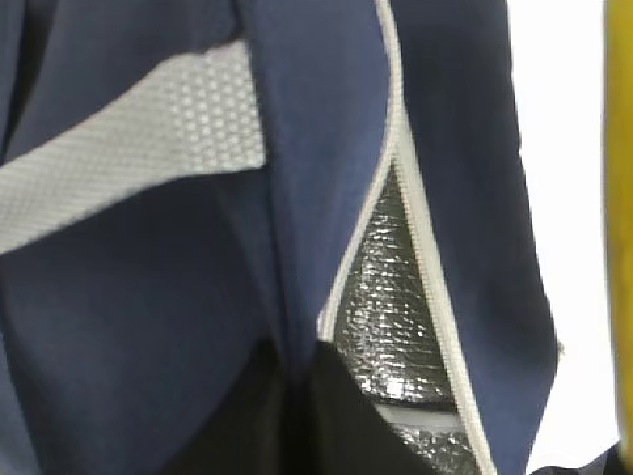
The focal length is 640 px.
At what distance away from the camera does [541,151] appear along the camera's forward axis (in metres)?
0.456

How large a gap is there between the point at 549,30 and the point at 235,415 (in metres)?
0.430

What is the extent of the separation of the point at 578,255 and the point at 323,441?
1.456ft

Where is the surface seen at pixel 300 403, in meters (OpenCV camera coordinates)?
(-0.003, 0.027, 0.105)

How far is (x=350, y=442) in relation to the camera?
83mm

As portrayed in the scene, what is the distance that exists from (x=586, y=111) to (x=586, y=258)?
106 mm

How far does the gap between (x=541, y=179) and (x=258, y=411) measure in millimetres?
408

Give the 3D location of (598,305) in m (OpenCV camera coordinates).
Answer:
(0.211, 0.051, 0.499)

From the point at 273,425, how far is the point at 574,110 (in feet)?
1.447

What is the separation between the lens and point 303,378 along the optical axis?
10.3 cm

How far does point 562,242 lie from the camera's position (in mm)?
474

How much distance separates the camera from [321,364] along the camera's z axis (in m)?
0.107

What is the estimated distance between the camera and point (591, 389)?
0.506 m

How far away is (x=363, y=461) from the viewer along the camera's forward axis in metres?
0.079

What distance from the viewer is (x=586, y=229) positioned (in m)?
0.486

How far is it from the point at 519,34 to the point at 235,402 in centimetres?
40.2

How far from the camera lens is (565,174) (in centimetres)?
47.0

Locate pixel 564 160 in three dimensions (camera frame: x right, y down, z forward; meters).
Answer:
(0.175, -0.055, 0.468)
